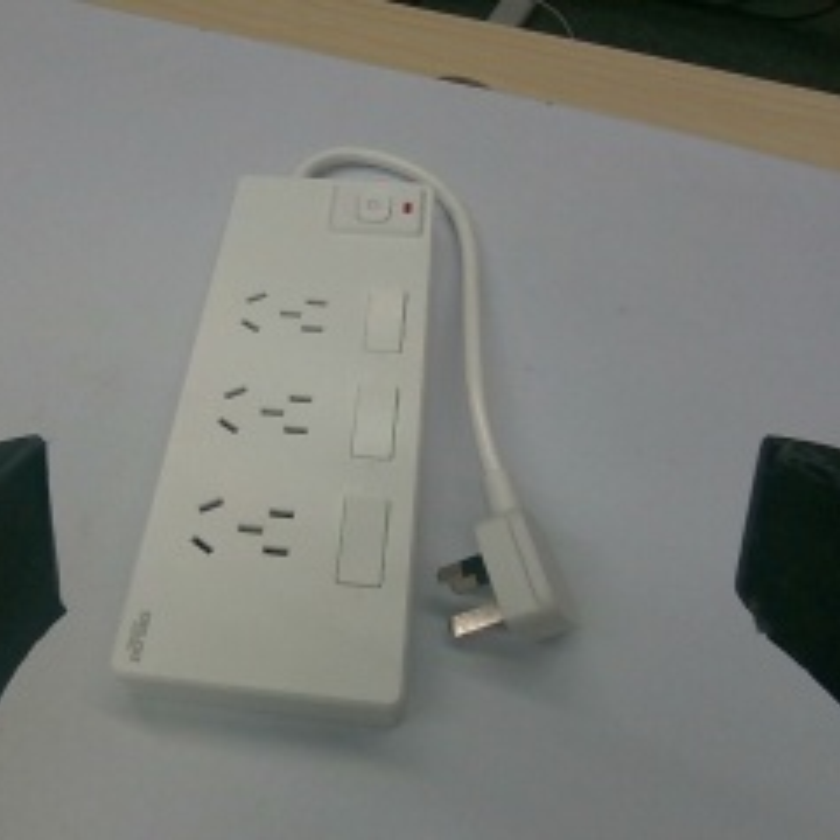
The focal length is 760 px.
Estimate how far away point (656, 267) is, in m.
0.326
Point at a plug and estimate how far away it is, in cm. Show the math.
Location: (530, 607)
Edges: (489, 521), (512, 630)
Size in the image = sqrt((512 - 489)^2 + (630 - 521)^2) = 111 px
Physical size: about 3.2 cm
Depth = focal length * physical size / size in the image = 760 * 3.2 / 111 = 21.9 cm
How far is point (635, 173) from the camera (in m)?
0.357
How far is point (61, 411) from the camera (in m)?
0.298
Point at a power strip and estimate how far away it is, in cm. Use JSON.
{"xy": [267, 610], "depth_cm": 22.7}
